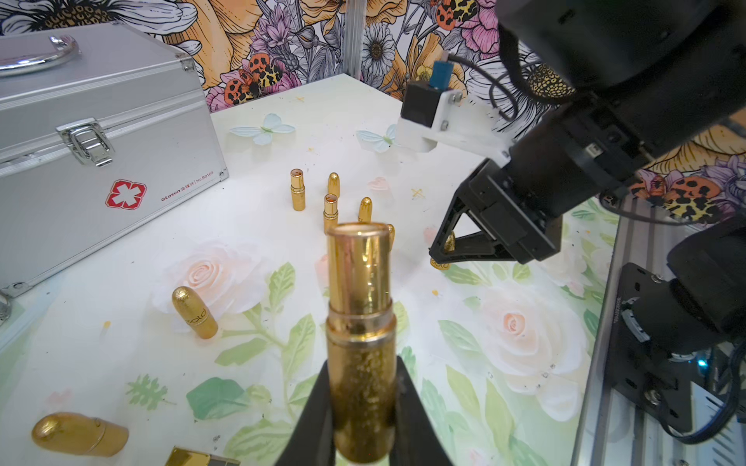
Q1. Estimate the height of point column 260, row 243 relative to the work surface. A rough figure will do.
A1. 0 centimetres

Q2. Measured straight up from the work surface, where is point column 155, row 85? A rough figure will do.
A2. 15 centimetres

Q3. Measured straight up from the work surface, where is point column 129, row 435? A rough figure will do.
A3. 0 centimetres

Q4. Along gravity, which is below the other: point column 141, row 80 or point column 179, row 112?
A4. point column 179, row 112

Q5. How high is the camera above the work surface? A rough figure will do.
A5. 28 centimetres

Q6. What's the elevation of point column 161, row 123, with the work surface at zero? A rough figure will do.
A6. 11 centimetres

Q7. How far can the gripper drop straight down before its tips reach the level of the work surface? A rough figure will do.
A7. 18 centimetres

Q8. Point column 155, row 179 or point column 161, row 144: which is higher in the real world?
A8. point column 161, row 144

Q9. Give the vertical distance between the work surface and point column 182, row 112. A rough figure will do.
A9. 11 centimetres

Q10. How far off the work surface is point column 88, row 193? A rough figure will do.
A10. 7 centimetres

